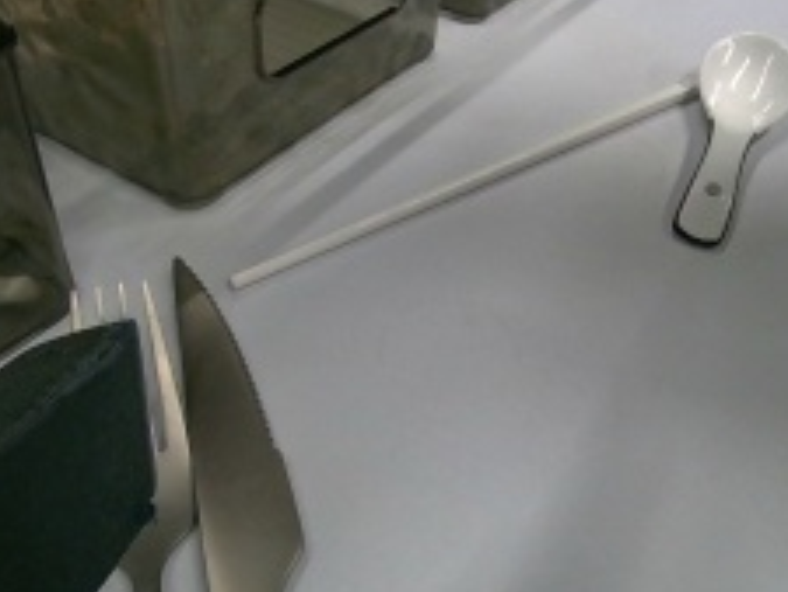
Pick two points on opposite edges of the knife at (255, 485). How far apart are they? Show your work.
Physical size ≈ 2.0 cm
Edge pixels: (199, 492), (289, 481)
Apparent size = sqrt((289 - 199)^2 + (492 - 481)^2) = 91 px
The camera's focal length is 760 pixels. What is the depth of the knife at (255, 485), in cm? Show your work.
Distance = focal length * physical size / apparent size = 760 * 2.0 / 91 = 16.7 cm
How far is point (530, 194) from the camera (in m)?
0.268
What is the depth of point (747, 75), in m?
0.322
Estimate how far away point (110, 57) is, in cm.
21.3
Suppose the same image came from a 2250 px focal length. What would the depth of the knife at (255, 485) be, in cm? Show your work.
Distance = focal length * physical size / apparent size = 2250 * 2.0 / 91 = 49.5 cm
